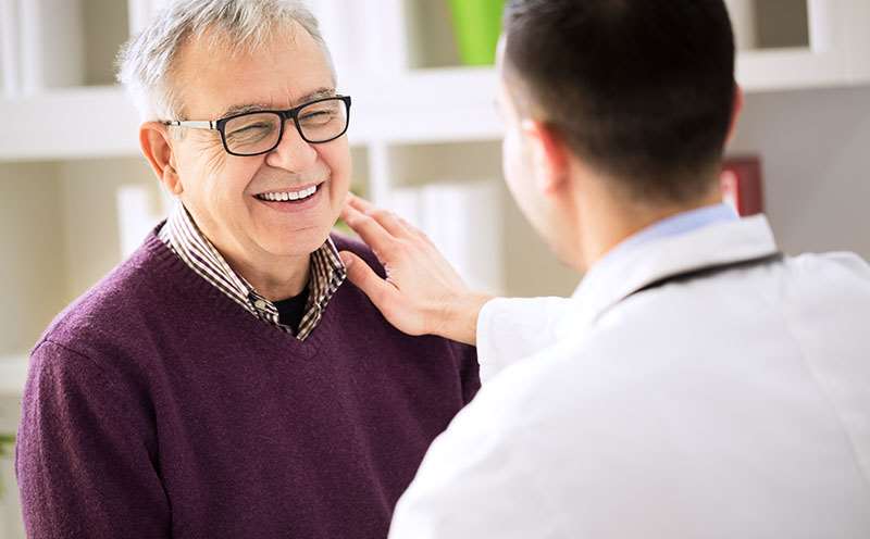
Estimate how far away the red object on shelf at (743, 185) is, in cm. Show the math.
Opposite edges: (743, 154), (743, 216)
True size ≈ 12.7 cm
Apparent size = 216 - 154 = 62 px
Focal length ≈ 1100 px
Depth = focal length * true size / apparent size = 1100 * 12.7 / 62 = 225.3 cm
